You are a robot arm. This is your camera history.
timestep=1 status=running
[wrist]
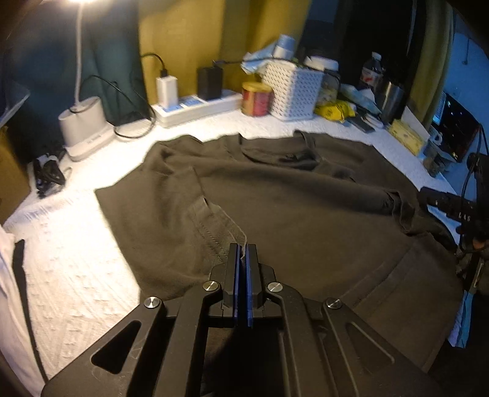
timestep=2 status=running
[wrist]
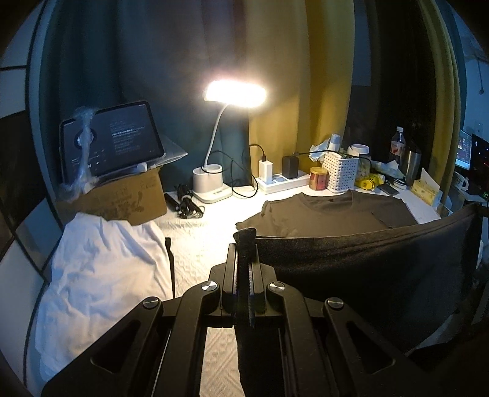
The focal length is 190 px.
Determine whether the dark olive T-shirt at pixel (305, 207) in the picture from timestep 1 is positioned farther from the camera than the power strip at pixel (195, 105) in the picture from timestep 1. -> Nope
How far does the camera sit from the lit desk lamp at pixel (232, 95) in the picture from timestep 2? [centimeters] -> 34.2
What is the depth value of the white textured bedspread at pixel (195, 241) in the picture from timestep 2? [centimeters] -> 37.0
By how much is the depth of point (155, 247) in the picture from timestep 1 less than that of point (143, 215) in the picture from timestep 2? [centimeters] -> 26.1
